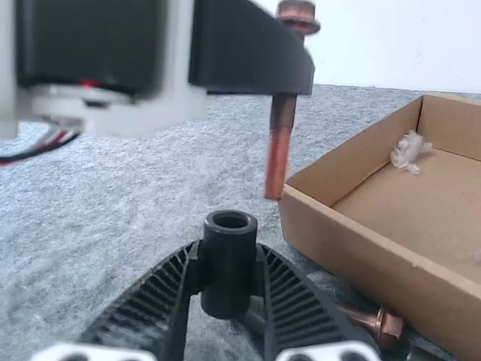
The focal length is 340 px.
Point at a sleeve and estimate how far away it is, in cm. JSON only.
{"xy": [229, 271], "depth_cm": 11.4}
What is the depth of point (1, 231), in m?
0.26
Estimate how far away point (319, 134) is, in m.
0.34
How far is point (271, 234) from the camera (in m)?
0.20
